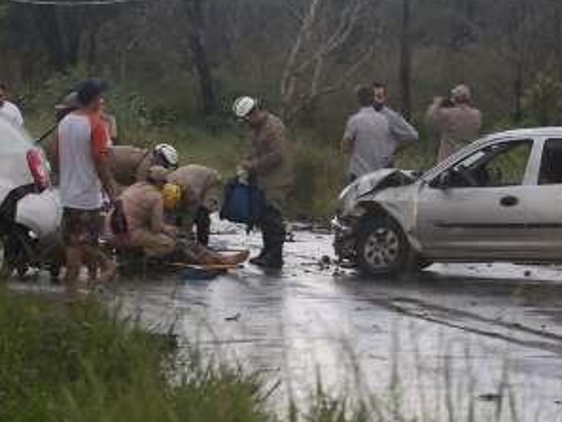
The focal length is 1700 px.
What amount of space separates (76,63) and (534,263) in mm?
42277

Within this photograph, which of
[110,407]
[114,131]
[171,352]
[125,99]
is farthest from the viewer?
[125,99]

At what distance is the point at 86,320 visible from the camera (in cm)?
896

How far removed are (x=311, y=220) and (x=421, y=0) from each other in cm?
3275

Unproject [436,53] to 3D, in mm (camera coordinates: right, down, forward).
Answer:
(4605, -4660, 50406)

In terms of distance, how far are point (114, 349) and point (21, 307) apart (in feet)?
3.95

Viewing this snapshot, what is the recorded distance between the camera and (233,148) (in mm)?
40902

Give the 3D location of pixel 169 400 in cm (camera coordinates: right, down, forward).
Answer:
(-45, 76, 690)

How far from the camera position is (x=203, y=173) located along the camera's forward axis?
58.4ft

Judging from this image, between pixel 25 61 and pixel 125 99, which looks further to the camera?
pixel 25 61

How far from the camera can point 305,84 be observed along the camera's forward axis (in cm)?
5462

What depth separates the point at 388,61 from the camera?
5124cm

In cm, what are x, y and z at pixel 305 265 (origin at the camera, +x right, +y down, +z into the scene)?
(27, 59, 1839)

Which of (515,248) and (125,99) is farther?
(125,99)

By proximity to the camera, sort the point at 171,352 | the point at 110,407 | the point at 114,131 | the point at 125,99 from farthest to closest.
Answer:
the point at 125,99, the point at 114,131, the point at 171,352, the point at 110,407

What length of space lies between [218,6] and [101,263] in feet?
166

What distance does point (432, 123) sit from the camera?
21194 millimetres

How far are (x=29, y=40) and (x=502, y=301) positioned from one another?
51.8 m

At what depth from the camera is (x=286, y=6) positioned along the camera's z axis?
5935 cm

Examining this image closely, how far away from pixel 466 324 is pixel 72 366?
4933 millimetres

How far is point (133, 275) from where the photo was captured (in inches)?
628

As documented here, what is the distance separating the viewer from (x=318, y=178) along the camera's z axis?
92.0 feet

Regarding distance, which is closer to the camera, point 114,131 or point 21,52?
point 114,131
